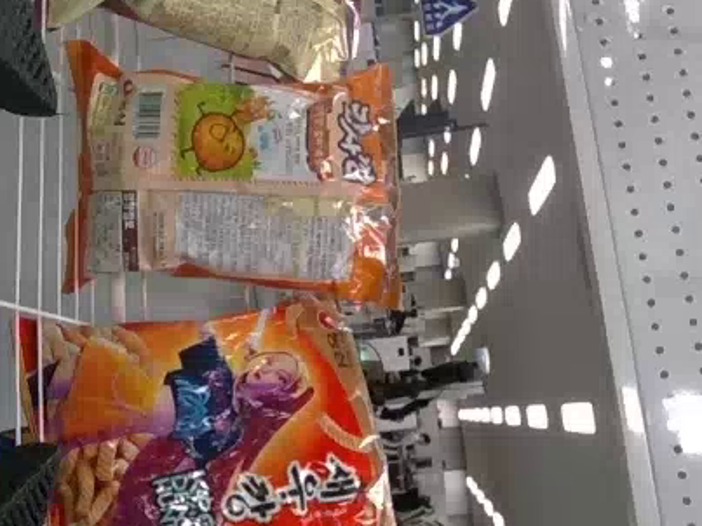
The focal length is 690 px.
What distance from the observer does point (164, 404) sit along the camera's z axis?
0.398m

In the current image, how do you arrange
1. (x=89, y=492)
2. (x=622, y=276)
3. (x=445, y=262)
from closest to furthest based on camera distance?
1. (x=89, y=492)
2. (x=622, y=276)
3. (x=445, y=262)

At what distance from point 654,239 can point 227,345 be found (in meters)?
0.298

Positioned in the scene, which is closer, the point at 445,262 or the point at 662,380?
the point at 662,380

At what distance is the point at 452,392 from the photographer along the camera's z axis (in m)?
4.289

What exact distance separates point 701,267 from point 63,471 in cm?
42.6

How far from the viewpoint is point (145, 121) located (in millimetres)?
453

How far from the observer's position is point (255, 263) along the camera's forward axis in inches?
18.17

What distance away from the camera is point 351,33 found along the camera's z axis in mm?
598

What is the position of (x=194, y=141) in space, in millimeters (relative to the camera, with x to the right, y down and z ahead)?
(-104, -80, 454)

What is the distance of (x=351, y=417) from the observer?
44.7cm

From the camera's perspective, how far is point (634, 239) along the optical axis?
480 millimetres

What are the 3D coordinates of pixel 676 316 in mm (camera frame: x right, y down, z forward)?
(219, 36, 467)

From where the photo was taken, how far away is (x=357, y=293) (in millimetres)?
490

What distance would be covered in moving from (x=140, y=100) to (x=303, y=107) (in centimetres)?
11.0

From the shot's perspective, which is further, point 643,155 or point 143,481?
point 643,155

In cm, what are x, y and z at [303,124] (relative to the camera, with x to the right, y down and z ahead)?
(-3.2, -9.5, 47.0)

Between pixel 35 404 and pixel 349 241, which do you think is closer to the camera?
pixel 35 404

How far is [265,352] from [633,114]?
1.020 ft

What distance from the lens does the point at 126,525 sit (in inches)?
14.75

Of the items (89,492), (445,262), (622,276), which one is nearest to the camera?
(89,492)

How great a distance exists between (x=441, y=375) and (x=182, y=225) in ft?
12.829

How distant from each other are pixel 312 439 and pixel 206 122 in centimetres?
21.9
